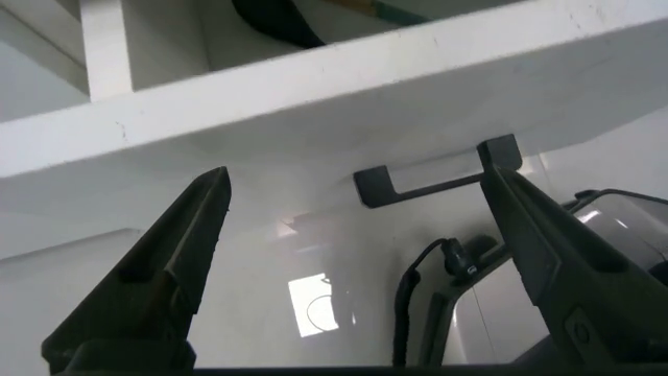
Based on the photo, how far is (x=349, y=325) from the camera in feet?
2.119

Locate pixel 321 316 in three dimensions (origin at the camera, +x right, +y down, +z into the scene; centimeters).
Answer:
(-1.8, 23.7, 64.9)

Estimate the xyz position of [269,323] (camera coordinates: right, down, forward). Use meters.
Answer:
(-0.117, 0.247, 0.643)

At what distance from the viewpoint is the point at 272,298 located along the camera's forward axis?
0.647 metres

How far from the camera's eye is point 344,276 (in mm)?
653

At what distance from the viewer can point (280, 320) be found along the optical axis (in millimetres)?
644

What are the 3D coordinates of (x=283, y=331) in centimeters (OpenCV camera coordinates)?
(-9.1, 26.2, 64.2)

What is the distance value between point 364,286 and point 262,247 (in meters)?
0.212

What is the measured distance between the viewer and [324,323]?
2.125 ft

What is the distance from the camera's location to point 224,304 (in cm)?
65.1

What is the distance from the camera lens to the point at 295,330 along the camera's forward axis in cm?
64.2

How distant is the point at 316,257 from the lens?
2.147 ft

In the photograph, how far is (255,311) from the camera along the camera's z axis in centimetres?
64.7
